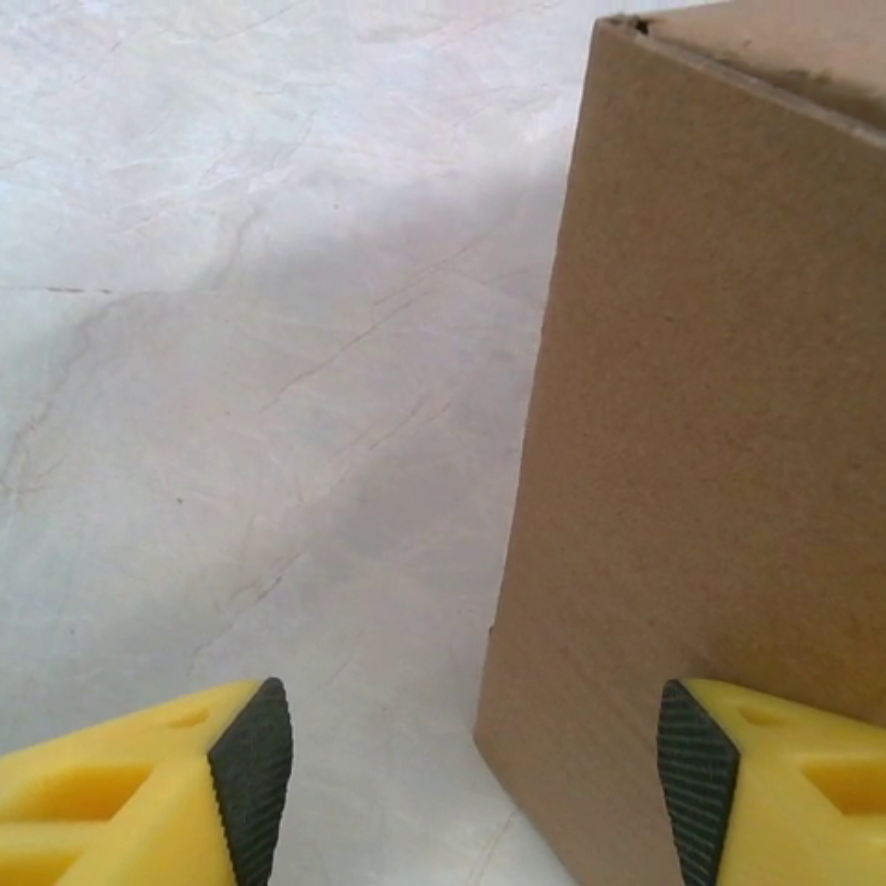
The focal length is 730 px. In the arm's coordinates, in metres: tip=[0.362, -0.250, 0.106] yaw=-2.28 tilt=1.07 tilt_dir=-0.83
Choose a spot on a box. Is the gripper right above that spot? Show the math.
Box: pixel (774, 408)
Spot straight below the gripper: (394, 813)
Gap right in the image ≈ 0.019 m
Gap up in the image ≈ 0.018 m
Image right, in the arm's axes = (cos(yaw), sin(yaw)) = (cos(-2.28), sin(-2.28)) = (-0.651, -0.759)
Image up, in the arm's axes = (-sin(yaw), cos(yaw)) = (0.759, -0.651)
Move = gap right × image right + gap up × image up = 0.019 × (-0.651, -0.759) + 0.018 × (0.759, -0.651) = (0.001, -0.026) m
Target = tip + move = (0.362, -0.250) + (0.001, -0.026) = (0.363, -0.276) m
Distance to move = √(0.001² + (-0.026)²) = 0.026 m
Lined up (within 0.02 m)? 0.026 ≥ 0.02, so no
